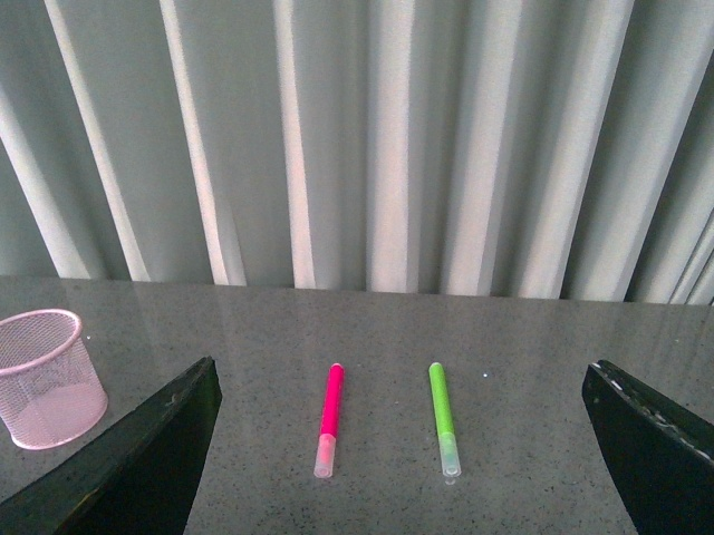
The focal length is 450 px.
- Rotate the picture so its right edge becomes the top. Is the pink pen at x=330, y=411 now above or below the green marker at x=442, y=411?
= below
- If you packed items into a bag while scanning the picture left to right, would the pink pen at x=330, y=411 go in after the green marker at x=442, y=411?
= no
